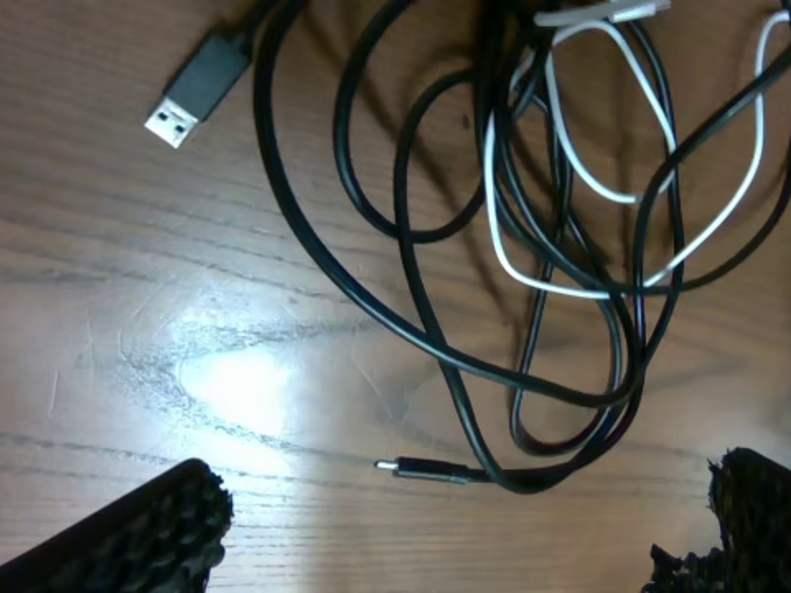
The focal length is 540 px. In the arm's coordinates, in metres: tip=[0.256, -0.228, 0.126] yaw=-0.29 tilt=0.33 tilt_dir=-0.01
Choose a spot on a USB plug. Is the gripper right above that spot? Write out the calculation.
USB plug: at (205, 81)
Where the gripper would land: (359, 265)
Error right in the image ≈ -0.047 m
Error up in the image ≈ 0.069 m
Image right, in the arm's axes = (cos(yaw), sin(yaw)) = (cos(-0.29), sin(-0.29)) = (0.958, -0.286)
Image up, in the arm's axes = (-sin(yaw), cos(yaw)) = (0.286, 0.958)
Move = error right × image right + error up × image up = -0.047 × (0.958, -0.286) + 0.069 × (0.286, 0.958) = (-0.025, 0.080) m
New position = tip + move = (0.256, -0.228) + (-0.025, 0.080) = (0.231, -0.148) m
Distance to move = √((-0.025)² + 0.080²) = 0.084 m
Lined up (within 0.02 m)? 0.084 ≥ 0.02, so no
